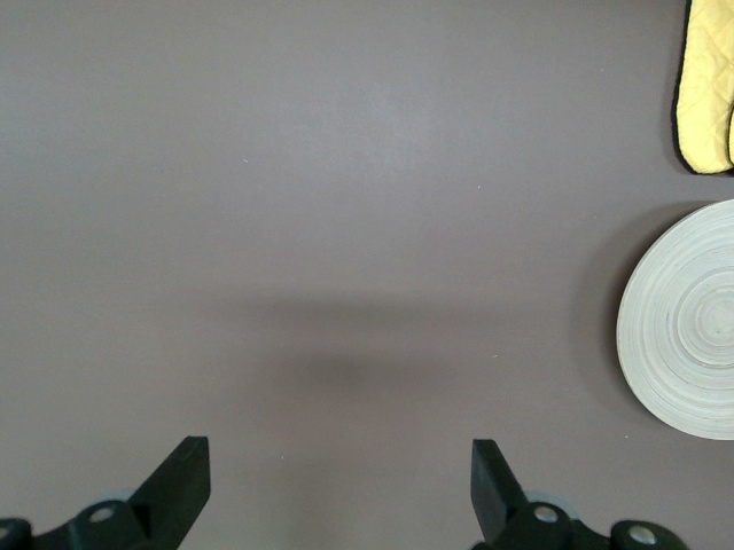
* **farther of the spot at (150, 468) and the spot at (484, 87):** the spot at (150, 468)
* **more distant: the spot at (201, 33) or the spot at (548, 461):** the spot at (548, 461)
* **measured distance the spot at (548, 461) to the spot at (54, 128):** 74.9 cm
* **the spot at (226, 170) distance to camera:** 53.1 cm
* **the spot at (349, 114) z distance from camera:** 51.8 cm
